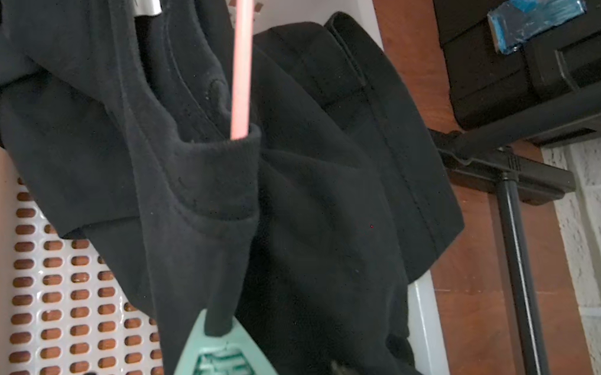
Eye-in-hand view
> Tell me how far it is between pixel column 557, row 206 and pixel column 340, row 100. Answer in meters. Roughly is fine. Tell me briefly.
The estimated distance from pixel column 340, row 100 to pixel column 557, row 206 is 0.43 meters.
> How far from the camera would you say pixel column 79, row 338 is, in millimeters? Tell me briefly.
Pixel column 79, row 338 lies at roughly 215 millimeters from the camera.
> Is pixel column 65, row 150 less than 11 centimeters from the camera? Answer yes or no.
no
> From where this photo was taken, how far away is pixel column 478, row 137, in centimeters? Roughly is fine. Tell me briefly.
Pixel column 478, row 137 has a depth from the camera of 40 centimeters.
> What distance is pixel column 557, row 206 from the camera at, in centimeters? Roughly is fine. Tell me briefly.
The distance from the camera to pixel column 557, row 206 is 58 centimeters.
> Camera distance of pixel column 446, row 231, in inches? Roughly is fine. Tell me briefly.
In this image, the depth of pixel column 446, row 231 is roughly 10 inches.
